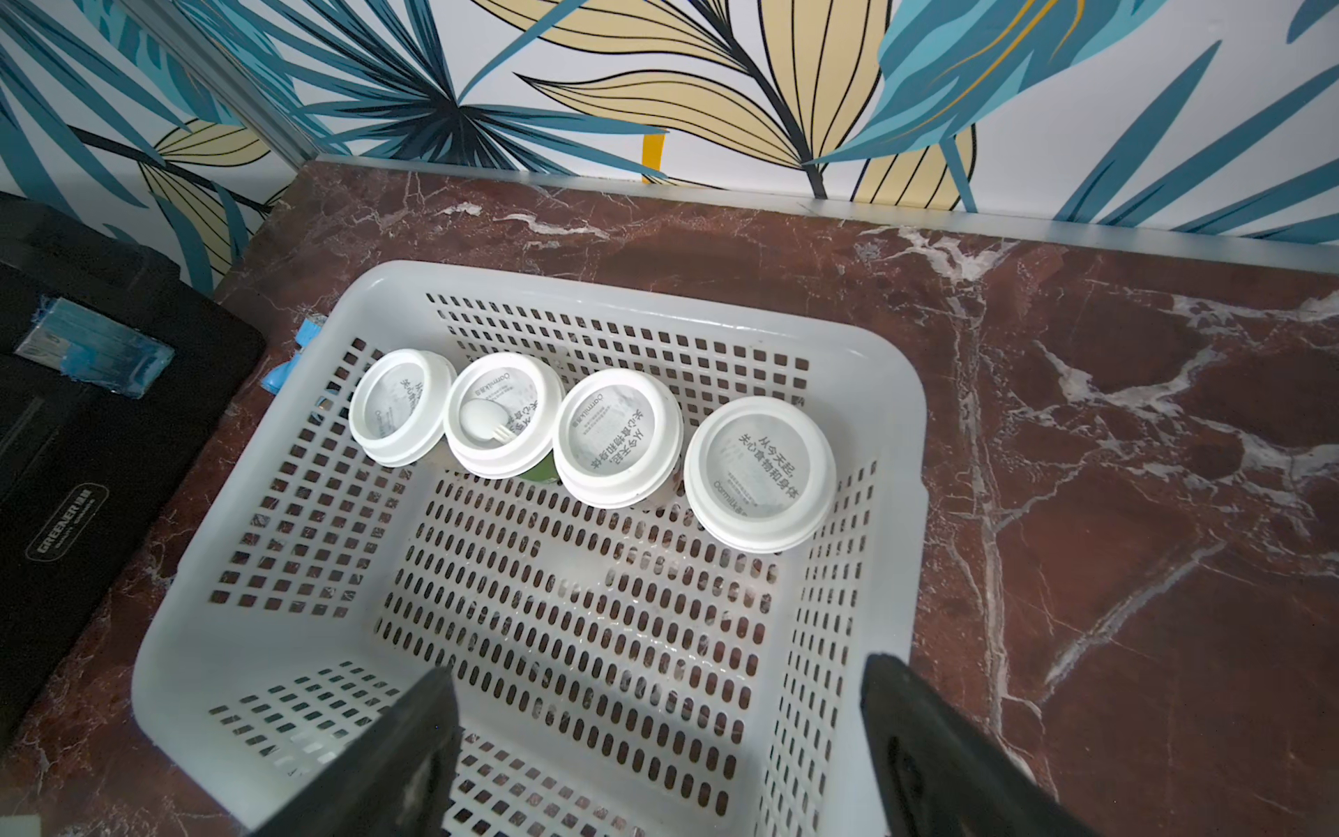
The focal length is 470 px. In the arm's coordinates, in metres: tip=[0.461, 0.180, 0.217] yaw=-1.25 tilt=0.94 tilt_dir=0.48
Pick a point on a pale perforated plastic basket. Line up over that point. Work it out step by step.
Pale perforated plastic basket: at (657, 664)
Spot straight below the gripper: (736, 669)
Gap right in the picture ≈ -0.045 m
Gap up in the picture ≈ 0.001 m
Picture right, in the arm's axes = (cos(yaw), sin(yaw)) = (cos(-1.25), sin(-1.25)) = (0.315, -0.949)
Picture up, in the arm's axes = (-sin(yaw), cos(yaw)) = (0.949, 0.315)
Move = gap right · picture right + gap up · picture up = -0.045 · (0.315, -0.949) + 0.001 · (0.949, 0.315) = (-0.013, 0.043) m
New position = tip + move = (0.461, 0.180) + (-0.013, 0.043) = (0.448, 0.223) m
Distance to move = √((-0.013)² + 0.043²) = 0.045 m
Lined up to begin with (within 0.02 m)? 0.045 ≥ 0.02, so no
